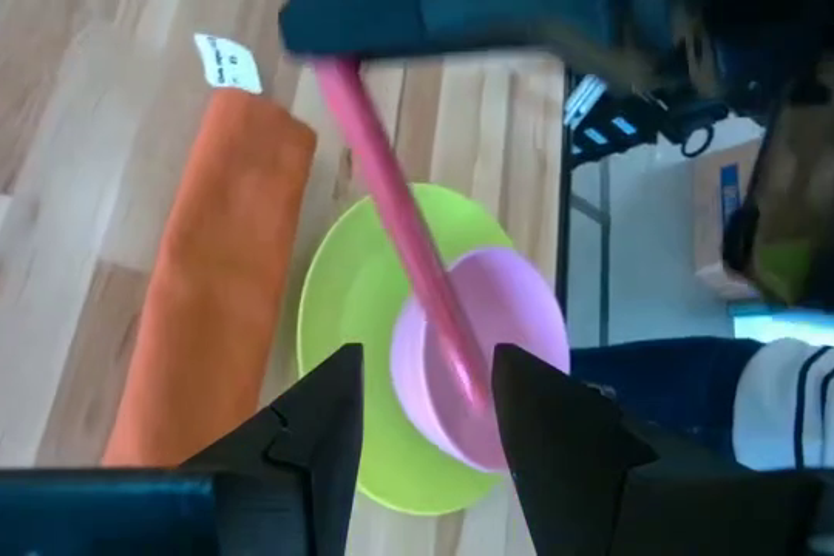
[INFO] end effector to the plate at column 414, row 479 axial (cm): 20.1
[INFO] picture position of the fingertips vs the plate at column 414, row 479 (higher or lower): higher
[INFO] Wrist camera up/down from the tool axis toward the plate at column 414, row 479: down
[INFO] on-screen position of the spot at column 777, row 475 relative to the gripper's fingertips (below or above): below
